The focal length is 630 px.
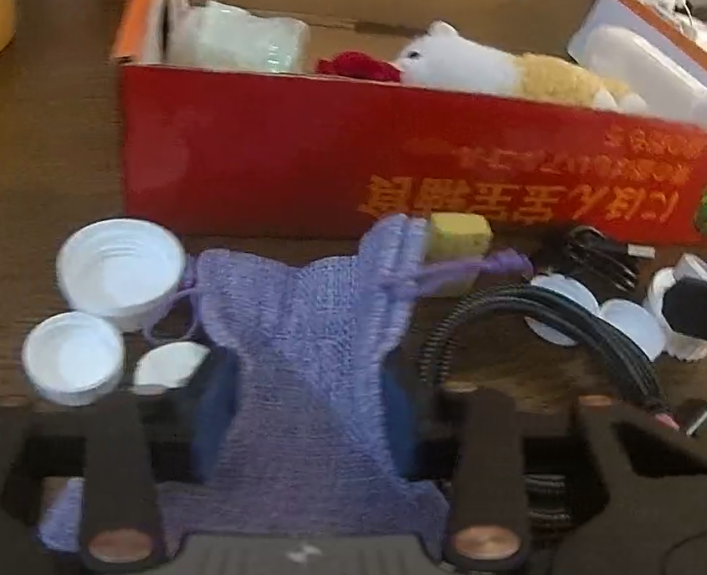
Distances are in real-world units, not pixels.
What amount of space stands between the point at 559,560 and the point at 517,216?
0.676ft

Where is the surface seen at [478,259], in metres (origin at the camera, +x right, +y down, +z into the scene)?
(0.045, -0.010, 0.222)

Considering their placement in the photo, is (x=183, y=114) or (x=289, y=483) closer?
(x=289, y=483)

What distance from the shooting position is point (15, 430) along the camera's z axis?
0.264 feet

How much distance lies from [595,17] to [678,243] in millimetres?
230

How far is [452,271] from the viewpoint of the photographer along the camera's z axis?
0.712 ft

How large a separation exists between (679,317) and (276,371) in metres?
0.133

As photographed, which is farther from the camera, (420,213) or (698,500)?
(420,213)

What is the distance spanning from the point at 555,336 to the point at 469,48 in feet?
0.476

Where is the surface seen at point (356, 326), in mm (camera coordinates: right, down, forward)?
(1, 11, 179)

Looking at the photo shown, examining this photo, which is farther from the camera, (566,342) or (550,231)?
(550,231)

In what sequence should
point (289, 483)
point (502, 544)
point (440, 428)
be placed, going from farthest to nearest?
point (289, 483), point (440, 428), point (502, 544)

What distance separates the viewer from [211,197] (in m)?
0.217

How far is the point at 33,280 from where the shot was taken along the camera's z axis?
0.657 ft

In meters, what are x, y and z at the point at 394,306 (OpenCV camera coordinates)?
(0.012, 0.006, 0.180)

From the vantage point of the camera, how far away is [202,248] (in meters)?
0.226

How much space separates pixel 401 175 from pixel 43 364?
0.454ft

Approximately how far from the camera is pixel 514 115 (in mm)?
212

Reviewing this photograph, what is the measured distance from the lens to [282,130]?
0.201m

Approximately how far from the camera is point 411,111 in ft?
0.670

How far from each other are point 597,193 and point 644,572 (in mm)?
220

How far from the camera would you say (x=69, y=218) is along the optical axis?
0.225 m

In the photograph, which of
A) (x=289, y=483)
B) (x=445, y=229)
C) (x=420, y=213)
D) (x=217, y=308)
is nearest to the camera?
(x=289, y=483)
